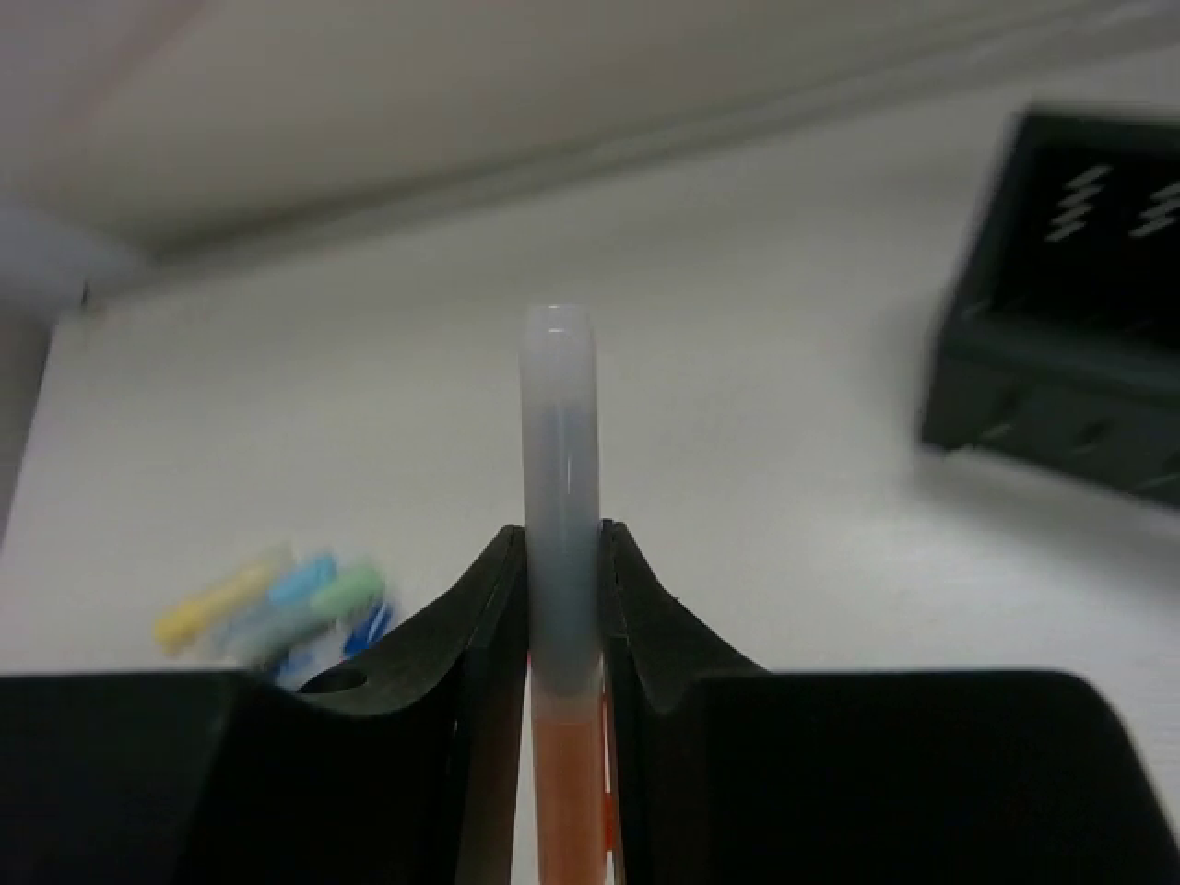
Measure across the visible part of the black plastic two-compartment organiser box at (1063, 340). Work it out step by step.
Physical span: about 14.9 cm
Endpoints: (1049, 466), (1090, 116)
Apparent span = sqrt((1090 - 1049)^2 + (466 - 116)^2) = 352 px
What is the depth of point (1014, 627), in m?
0.339
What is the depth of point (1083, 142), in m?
0.264
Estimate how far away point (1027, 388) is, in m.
0.270
